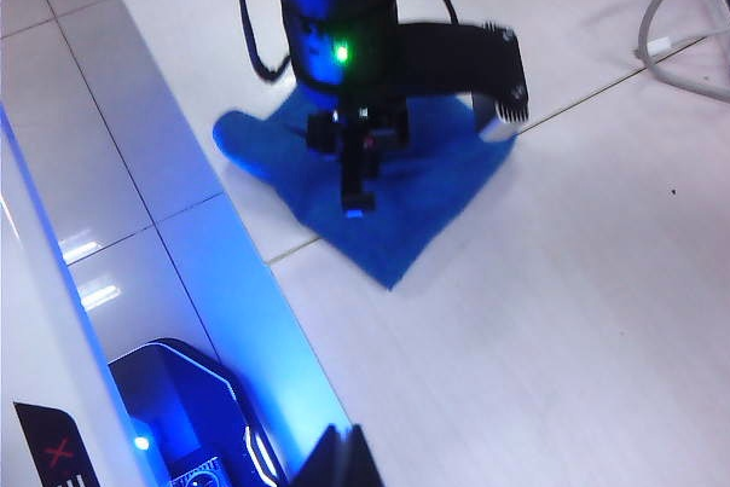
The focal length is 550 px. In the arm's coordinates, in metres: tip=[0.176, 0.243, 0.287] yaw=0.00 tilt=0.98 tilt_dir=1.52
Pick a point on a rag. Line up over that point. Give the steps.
Rag: at (400, 202)
Going straight down, the gripper lands at: (344, 456)
Offset right in the picture: about 0.029 m
Offset up in the picture: about 0.164 m
Picture right, in the arm's axes = (cos(yaw), sin(yaw)) = (cos(0.00), sin(0.00)) = (1.000, 0.000)
Picture up, in the arm's axes = (-sin(yaw), cos(yaw)) = (0.000, 1.000)
Move = offset right * picture right + offset up * picture up = 0.029 * (1.000, 0.000) + 0.164 * (0.000, 1.000) = (0.029, 0.164) m
Target = tip + move = (0.176, 0.243) + (0.029, 0.164) = (0.205, 0.407) m
Distance to move = sqrt(0.029^2 + 0.164^2) = 0.167 m
Already lined up (within 0.02 m)? 0.167 >= 0.02, so no
